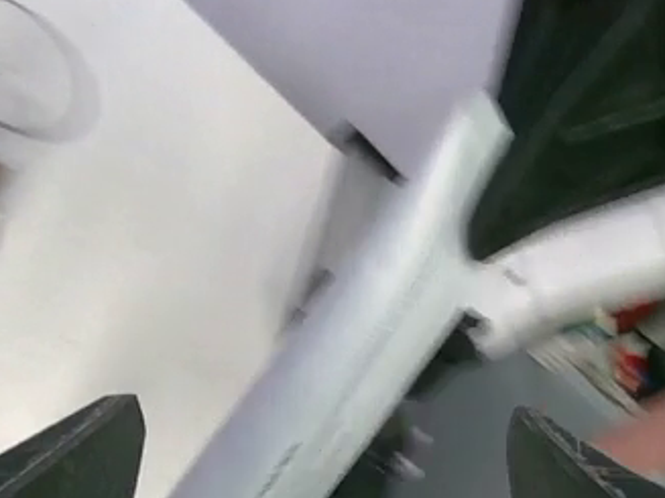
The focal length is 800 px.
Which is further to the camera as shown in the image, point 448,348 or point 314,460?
point 448,348

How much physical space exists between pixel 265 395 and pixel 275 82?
25.86 inches

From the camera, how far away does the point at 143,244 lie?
558 millimetres

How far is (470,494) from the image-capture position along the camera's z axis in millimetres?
707

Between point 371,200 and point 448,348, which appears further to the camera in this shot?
point 371,200

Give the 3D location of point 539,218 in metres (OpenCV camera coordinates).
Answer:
(0.053, -0.008, 0.204)

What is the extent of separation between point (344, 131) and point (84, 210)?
0.360 m

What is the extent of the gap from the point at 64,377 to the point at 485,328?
0.265 metres

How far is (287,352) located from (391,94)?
647mm

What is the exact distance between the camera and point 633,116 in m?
0.211

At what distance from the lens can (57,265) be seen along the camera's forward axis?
0.498m

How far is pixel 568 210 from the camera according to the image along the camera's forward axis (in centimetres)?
21.0

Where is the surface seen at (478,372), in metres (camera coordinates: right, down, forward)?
(0.152, 0.129, 0.818)

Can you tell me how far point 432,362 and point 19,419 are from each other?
263 millimetres

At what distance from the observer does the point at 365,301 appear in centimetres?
18.4

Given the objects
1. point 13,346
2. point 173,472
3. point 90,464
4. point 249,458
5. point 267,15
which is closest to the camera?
point 90,464

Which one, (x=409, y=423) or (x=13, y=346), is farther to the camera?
(x=409, y=423)

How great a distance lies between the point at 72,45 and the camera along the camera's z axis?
1.958 ft

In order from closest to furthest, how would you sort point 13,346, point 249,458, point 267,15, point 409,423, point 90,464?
point 90,464 < point 249,458 < point 13,346 < point 409,423 < point 267,15

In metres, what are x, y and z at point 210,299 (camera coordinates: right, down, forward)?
(-0.088, 0.038, 0.582)

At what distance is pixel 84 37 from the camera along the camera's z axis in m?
0.611

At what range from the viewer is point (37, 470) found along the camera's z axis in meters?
0.104

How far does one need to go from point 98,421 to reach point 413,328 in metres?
0.085
